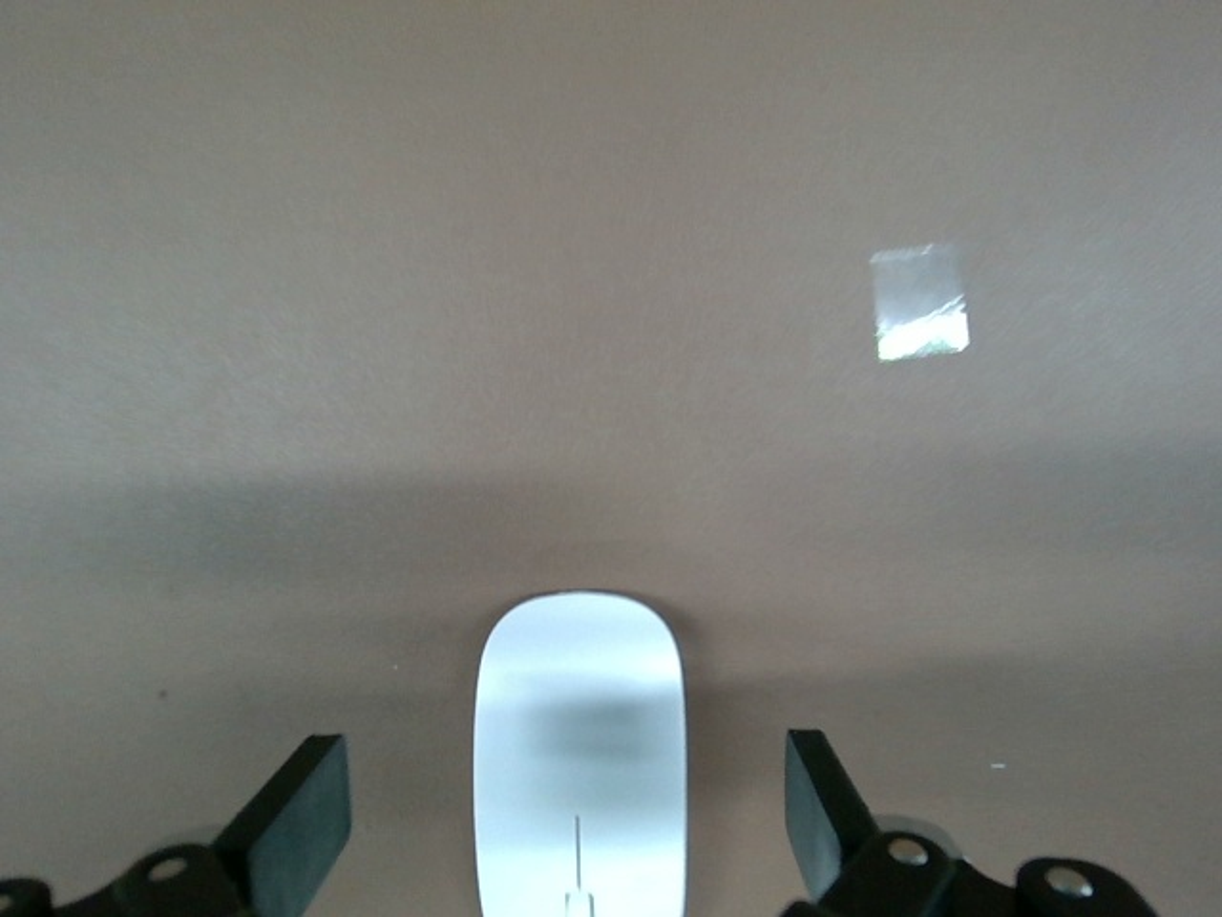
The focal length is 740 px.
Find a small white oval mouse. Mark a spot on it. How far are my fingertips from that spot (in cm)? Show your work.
Where the fingertips would meet: at (570, 746), depth ≈ 16.4 cm
Small white oval mouse: at (579, 696), depth ≈ 21.1 cm
Forward = object depth − fingertip depth = 21.1 − 16.4 = 4.7 cm
Right of the fingertips ≈ 0.0 cm
Down from the fingertips ≈ 0.3 cm
Distance = √(forward² + right² + down²) = √(4.7² + 0.0² + 0.3²) = 4.7 cm
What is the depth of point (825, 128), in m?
0.209
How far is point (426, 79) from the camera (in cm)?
21.3
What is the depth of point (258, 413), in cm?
22.0
